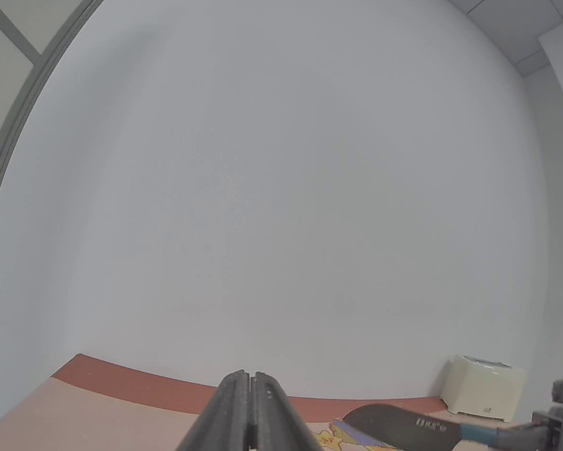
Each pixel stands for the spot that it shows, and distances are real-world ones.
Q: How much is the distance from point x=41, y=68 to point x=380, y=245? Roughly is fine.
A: 0.72m
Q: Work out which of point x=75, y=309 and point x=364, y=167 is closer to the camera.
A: point x=75, y=309
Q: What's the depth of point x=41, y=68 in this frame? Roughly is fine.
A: 0.16m
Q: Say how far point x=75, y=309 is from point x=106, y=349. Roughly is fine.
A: 0.11m
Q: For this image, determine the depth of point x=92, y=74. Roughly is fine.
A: 0.46m
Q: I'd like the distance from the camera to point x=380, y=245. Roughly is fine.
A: 0.64m
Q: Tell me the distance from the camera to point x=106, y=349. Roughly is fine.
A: 0.39m
